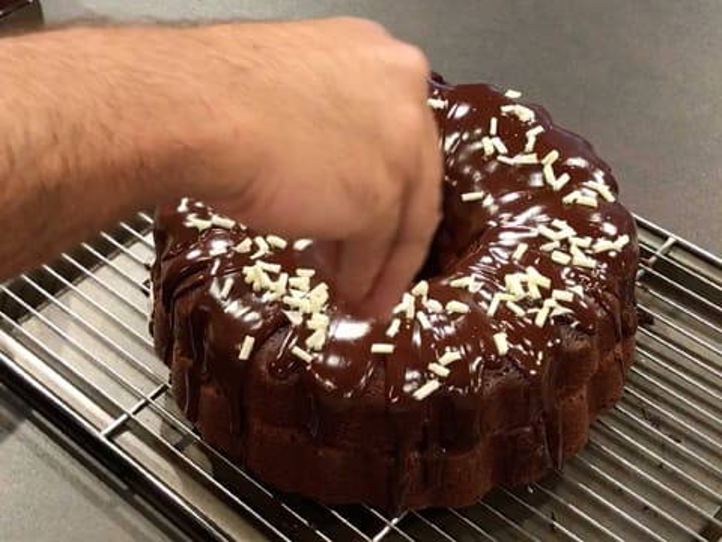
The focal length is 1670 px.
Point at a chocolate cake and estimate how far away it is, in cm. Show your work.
Pixel: (441, 345)
Opposite edges: (179, 404), (635, 250)
Span in the image = √((635 - 179)² + (404 - 250)²) = 481 px
Real span ≈ 23.5 cm
Distance = focal length × real span / span in the image = 1670 × 23.5 / 481 = 81.6 cm
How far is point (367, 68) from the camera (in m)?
0.638
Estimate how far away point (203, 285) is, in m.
0.822
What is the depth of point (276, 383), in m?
0.796
